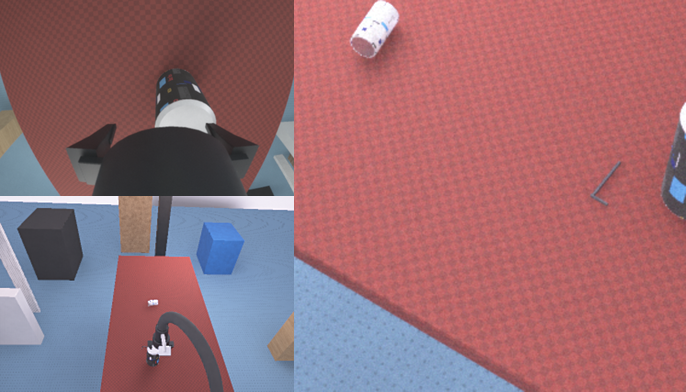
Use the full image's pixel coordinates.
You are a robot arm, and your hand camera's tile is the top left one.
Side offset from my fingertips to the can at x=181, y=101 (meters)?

0.020 meters to the right

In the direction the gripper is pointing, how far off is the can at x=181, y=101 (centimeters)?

2.8 centimeters

